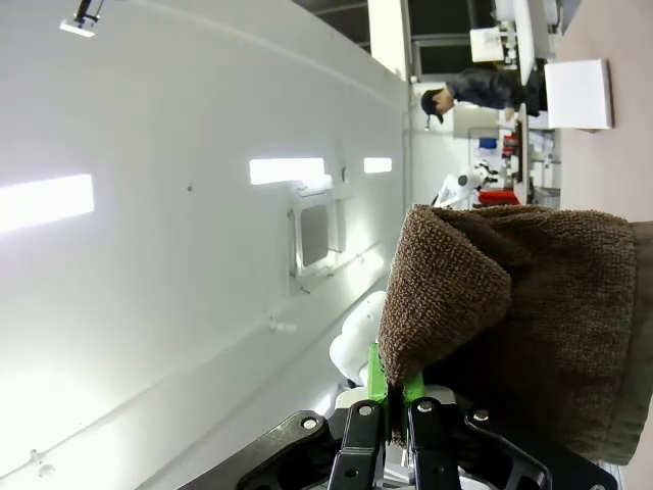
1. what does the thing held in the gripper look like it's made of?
terry cloth fabric
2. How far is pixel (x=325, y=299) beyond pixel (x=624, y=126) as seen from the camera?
Around 3.15 m.
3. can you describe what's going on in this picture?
a black gripper with green tips is holding up a brown towel in a room with a white ceiling and bright lights. the view is turned sideways, and a person in dark clothes and a dark cap is in the background near some tables. there's also some white equipment and a few red items further back.
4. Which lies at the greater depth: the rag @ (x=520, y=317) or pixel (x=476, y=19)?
Pixel (x=476, y=19).
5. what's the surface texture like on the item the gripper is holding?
fuzzy and looped, with a flatter band near the edge
